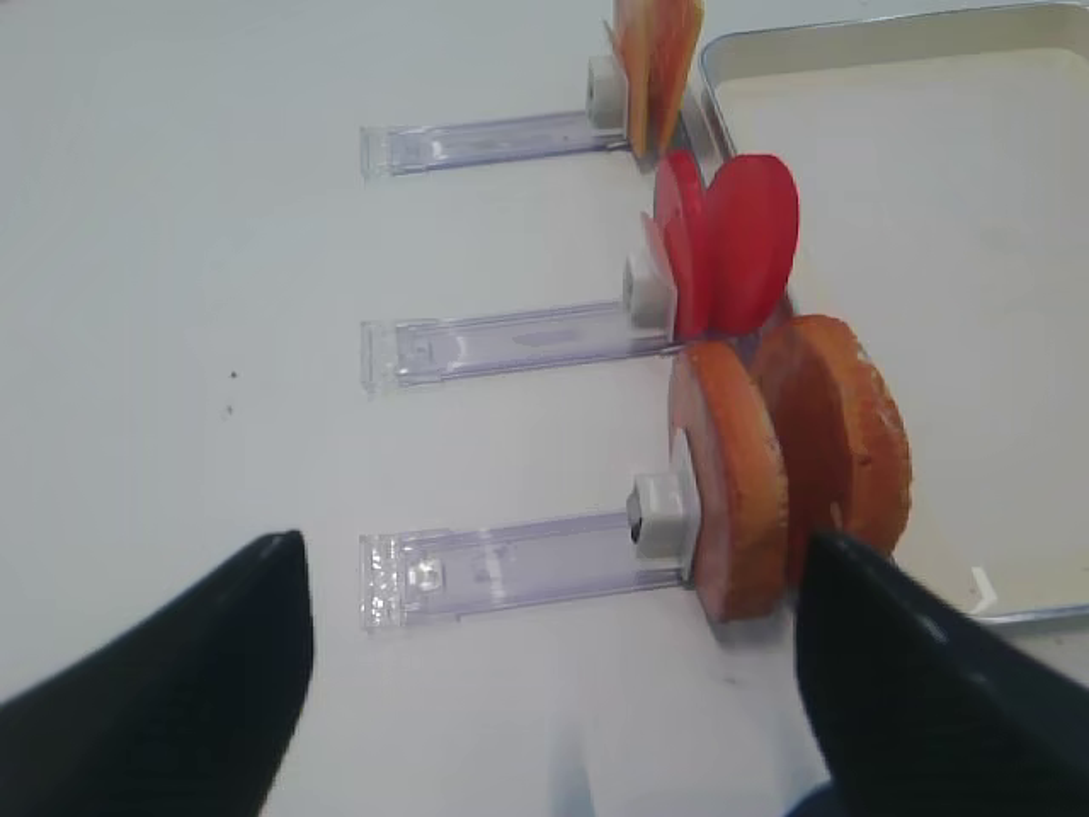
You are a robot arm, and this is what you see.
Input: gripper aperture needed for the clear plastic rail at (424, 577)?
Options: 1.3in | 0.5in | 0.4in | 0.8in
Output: 1.3in
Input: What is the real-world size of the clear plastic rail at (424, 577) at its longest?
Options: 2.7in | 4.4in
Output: 4.4in
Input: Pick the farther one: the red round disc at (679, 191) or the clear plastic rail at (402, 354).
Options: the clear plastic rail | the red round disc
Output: the clear plastic rail
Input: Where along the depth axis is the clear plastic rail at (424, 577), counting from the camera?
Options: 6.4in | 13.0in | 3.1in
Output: 13.0in
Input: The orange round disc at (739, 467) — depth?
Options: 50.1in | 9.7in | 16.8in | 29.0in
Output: 9.7in
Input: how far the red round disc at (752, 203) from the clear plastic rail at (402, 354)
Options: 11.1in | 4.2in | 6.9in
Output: 6.9in
